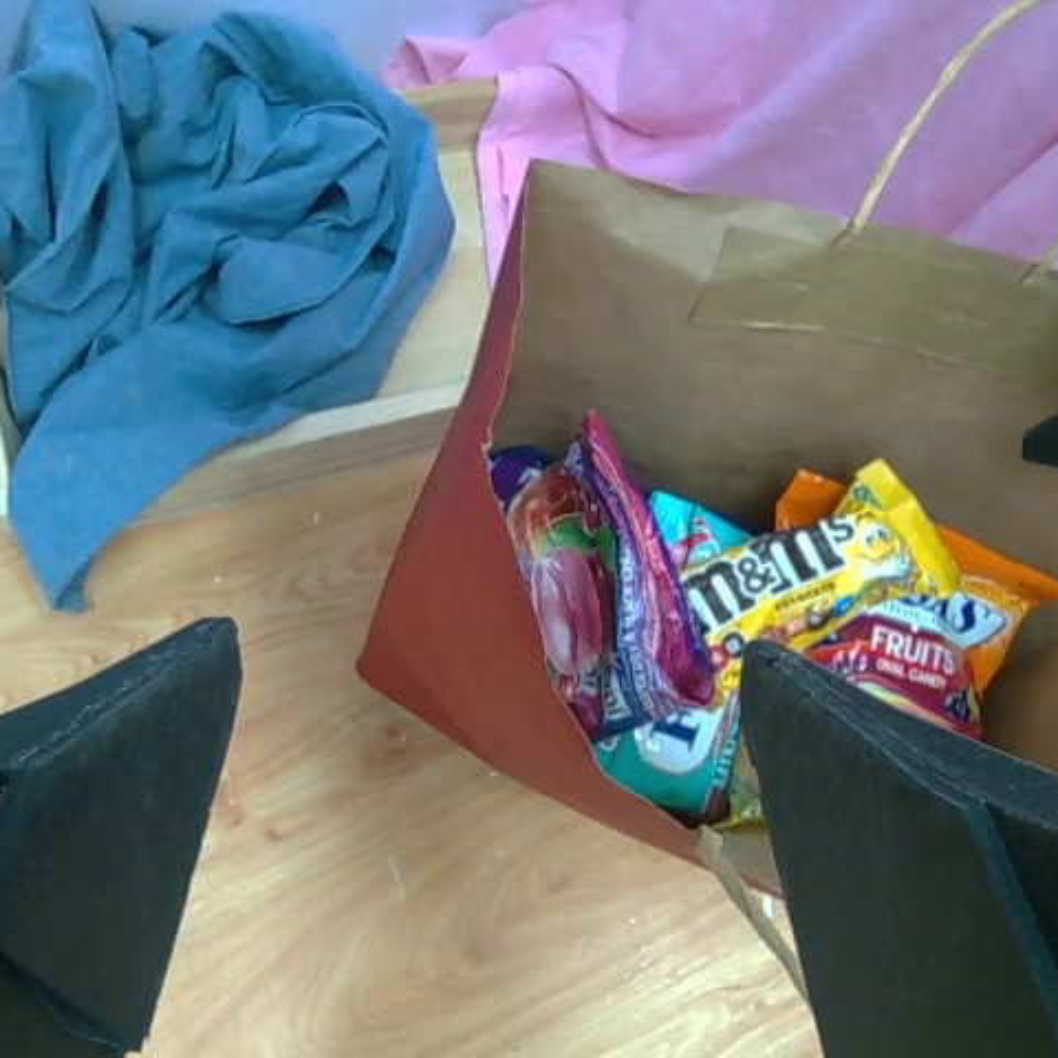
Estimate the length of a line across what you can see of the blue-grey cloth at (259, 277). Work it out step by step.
Physical size ~ 23.9 cm
Endpoints: (5, 311), (446, 252)
Size in the image = sqrt((446 - 5)**2 + (311 - 252)**2) = 445 px
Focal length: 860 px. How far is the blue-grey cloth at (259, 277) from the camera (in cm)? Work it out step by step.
Depth = focal length * physical size / size in the image = 860 * 23.9 / 445 = 46.2 cm
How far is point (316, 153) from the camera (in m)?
0.46
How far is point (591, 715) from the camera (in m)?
0.35
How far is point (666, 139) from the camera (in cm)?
57.8
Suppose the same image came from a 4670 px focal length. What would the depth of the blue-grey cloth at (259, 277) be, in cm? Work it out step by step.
Depth = focal length * physical size / size in the image = 4670 * 23.9 / 445 = 250.8 cm
